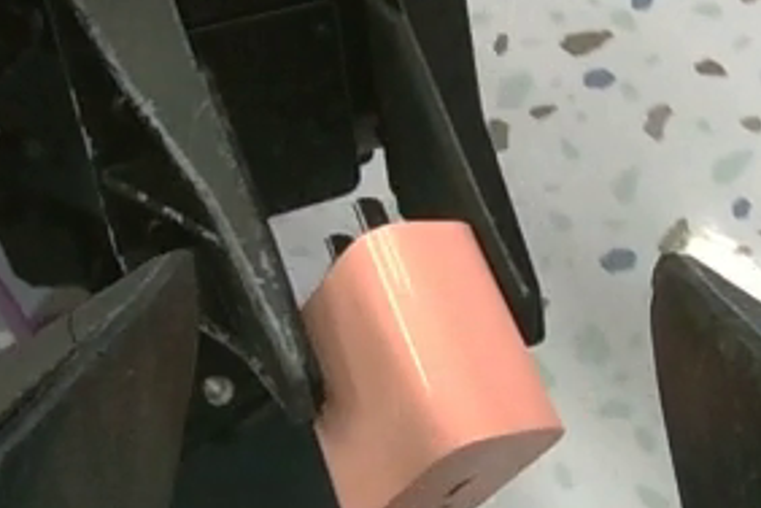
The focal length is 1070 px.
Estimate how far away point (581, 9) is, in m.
0.549
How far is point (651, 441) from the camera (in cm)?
41.6
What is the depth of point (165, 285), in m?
0.133
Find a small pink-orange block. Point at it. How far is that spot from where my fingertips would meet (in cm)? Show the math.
Where the fingertips would meet: at (421, 282), depth ≈ 14.9 cm
Small pink-orange block: at (438, 414), depth ≈ 16.5 cm
Forward = object depth - fingertip depth = 16.5 - 14.9 = 1.6 cm
Right of the fingertips ≈ 0.2 cm
Down from the fingertips ≈ 2.3 cm
Distance = sqrt(forward^2 + right^2 + down^2) = sqrt(1.6^2 + 0.2^2 + 2.3^2) = 2.8 cm
